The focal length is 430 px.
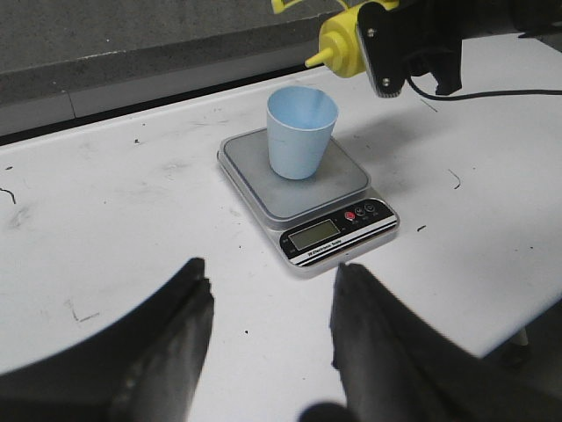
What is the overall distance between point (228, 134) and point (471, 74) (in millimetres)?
465

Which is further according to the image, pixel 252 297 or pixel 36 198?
pixel 36 198

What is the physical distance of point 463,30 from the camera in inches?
13.61

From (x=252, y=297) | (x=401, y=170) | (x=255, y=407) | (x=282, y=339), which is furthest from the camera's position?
(x=401, y=170)

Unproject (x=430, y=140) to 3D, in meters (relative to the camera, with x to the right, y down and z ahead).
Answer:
(0.216, -0.074, 0.626)

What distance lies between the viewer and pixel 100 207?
1.589ft

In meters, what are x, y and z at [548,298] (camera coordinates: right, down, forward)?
(0.278, 0.111, 0.452)

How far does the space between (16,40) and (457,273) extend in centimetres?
58.3

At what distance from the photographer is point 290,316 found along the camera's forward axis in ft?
1.349

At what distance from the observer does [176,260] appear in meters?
0.445

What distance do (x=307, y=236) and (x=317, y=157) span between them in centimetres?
8.6

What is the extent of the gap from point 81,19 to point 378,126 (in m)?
0.437

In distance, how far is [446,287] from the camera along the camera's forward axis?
0.450 m

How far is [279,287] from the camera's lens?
1.419ft

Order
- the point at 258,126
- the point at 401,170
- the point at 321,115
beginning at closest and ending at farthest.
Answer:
the point at 321,115 < the point at 401,170 < the point at 258,126

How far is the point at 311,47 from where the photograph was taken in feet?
2.320

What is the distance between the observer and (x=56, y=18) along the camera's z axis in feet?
1.891

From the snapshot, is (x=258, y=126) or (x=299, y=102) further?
(x=258, y=126)

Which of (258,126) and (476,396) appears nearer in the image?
(476,396)

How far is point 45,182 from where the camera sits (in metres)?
0.503

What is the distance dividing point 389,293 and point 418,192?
473 millimetres

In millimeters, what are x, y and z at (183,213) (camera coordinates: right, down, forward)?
(-112, 25, 489)

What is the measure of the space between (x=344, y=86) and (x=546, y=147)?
31.2cm
